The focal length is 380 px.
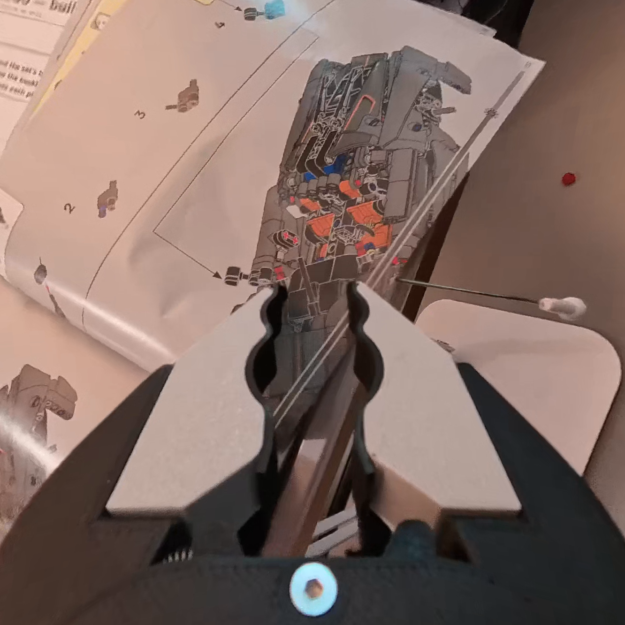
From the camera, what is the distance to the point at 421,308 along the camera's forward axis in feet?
1.202

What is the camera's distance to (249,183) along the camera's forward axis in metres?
0.152

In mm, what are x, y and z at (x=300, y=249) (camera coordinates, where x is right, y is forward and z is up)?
(-4, 142, 23)

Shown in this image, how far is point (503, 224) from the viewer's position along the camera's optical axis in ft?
1.047

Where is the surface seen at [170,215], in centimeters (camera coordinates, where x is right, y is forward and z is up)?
(-5.7, 15.4, 3.9)

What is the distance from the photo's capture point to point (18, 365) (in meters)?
0.183

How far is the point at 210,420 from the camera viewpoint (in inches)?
3.05

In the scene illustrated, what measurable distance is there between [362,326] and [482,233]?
0.895 ft

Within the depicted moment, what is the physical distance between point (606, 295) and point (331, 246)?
0.679 ft

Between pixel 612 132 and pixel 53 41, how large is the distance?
362mm

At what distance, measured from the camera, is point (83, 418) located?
16.6cm

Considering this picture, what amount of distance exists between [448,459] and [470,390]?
21mm

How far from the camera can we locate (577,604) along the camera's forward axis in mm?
49

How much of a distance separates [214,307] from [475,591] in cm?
11.7

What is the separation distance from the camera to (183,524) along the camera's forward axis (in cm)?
6.1

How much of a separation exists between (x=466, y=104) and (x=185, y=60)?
0.124m

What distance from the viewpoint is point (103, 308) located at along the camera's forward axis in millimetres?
155

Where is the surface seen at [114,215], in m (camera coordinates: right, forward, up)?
(-0.082, 0.160, 0.040)
